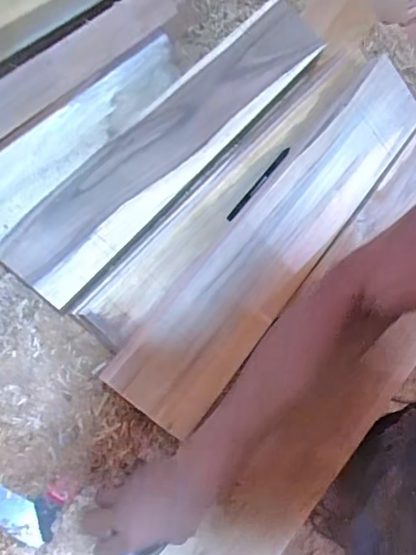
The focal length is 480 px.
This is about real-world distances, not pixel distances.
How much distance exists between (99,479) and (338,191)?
1.537 ft

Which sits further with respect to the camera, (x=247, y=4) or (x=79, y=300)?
(x=247, y=4)

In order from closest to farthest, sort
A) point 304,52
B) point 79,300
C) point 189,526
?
point 189,526, point 79,300, point 304,52

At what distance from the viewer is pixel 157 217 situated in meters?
0.65

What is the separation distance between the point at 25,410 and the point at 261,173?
0.42 metres

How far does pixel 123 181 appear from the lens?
25.79 inches

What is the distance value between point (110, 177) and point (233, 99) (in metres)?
0.21

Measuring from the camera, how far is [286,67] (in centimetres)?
74.0

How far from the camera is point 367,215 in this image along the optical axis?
63.9 centimetres

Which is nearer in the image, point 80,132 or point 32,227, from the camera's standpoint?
point 32,227

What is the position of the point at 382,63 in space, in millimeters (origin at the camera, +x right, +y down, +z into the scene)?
(246, -296, 661)

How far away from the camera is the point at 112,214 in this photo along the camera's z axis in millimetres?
646

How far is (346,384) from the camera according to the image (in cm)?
60.5

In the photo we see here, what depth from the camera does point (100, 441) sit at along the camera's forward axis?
0.58m

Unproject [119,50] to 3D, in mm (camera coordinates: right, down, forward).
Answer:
(-117, -314, 708)

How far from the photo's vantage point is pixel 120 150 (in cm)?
66.1

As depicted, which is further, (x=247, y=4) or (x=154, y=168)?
(x=247, y=4)

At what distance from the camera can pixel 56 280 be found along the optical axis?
61.4 cm

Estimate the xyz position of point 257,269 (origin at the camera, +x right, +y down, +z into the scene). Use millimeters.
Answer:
(63, -9, 579)

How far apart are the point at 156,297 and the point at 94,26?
0.38 metres

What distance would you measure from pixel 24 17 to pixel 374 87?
453 millimetres

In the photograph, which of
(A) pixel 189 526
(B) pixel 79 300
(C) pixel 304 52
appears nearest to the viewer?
(A) pixel 189 526

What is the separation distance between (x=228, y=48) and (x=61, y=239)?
36.6 centimetres
